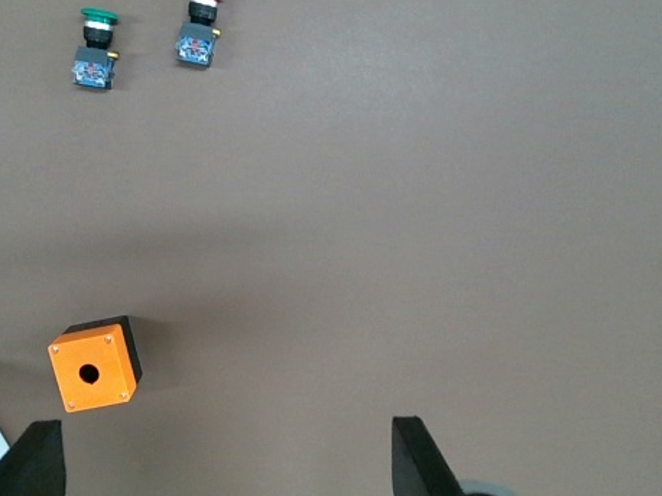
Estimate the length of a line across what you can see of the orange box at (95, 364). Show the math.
Actual size ≈ 8.6 cm
Edges: (56, 375), (135, 354)
Size in the image = √((135 − 56)² + (375 − 354)²) = 82 px
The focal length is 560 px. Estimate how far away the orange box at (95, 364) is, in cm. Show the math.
Depth = focal length × actual size ÷ size in the image = 560 × 8.6 ÷ 82 = 58.7 cm
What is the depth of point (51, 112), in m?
0.612
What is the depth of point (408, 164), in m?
0.617
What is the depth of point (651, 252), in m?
0.628
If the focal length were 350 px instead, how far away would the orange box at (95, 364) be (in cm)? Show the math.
Depth = focal length × actual size ÷ size in the image = 350 × 8.6 ÷ 82 = 36.7 cm
